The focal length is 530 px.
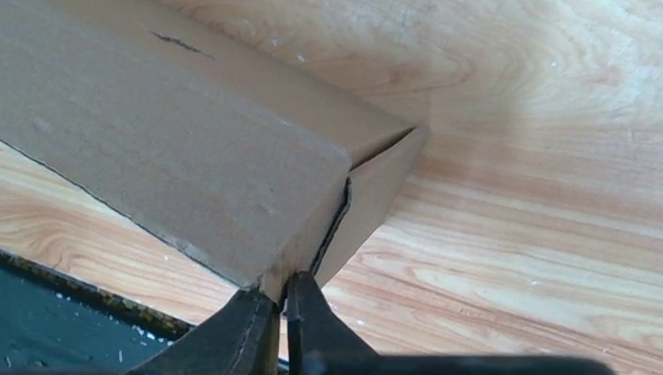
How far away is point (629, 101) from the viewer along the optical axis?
0.630 feet

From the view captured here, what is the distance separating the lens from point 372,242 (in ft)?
0.807

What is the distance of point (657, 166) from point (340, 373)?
7.83 inches

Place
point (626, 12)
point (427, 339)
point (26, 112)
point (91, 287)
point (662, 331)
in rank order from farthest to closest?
1. point (91, 287)
2. point (427, 339)
3. point (662, 331)
4. point (626, 12)
5. point (26, 112)

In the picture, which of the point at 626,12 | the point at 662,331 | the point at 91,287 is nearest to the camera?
the point at 626,12

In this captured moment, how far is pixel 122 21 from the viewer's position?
0.187m

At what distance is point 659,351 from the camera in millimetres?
210

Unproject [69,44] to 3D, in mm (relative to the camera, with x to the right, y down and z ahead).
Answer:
(-81, -44, 160)

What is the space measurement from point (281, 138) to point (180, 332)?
20.9 centimetres

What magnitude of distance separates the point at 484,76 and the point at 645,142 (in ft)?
0.200

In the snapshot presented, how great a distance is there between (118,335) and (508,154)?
266 millimetres

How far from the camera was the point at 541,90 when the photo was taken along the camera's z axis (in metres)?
0.202

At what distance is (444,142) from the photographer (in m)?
0.221

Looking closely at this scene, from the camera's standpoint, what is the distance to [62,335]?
357 mm

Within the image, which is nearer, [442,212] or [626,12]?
[626,12]

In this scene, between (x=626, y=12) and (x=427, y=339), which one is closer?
(x=626, y=12)

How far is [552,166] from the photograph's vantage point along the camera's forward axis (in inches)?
8.16

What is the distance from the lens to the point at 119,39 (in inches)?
6.61

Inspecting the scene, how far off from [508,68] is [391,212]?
0.250 ft

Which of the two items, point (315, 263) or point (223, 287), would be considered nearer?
point (315, 263)

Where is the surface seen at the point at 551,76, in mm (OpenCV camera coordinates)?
(81, -40, 199)

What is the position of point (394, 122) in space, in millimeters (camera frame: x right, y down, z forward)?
(25, -26, 212)

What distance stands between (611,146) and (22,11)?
20.8 cm
